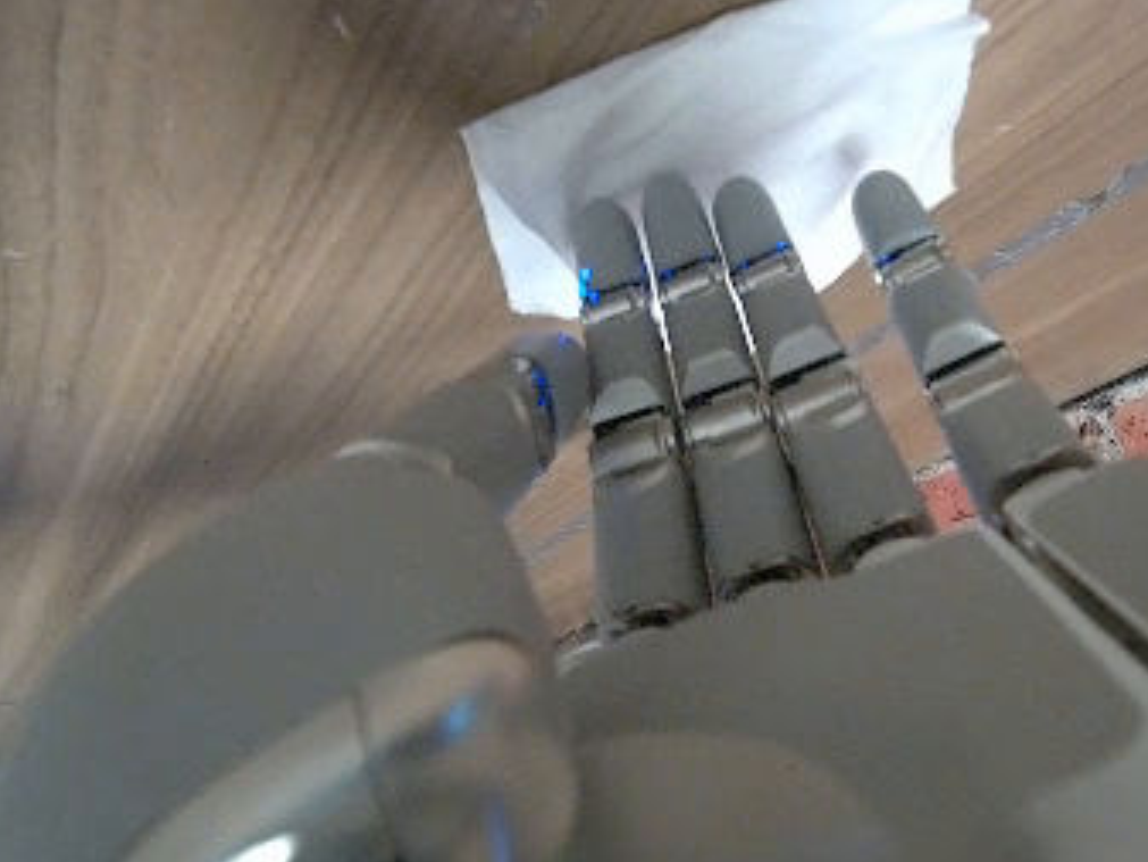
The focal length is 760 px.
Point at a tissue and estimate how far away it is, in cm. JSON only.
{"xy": [747, 93], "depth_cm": 15.5}
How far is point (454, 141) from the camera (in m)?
0.163
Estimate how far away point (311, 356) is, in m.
0.222
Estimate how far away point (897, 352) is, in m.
0.346
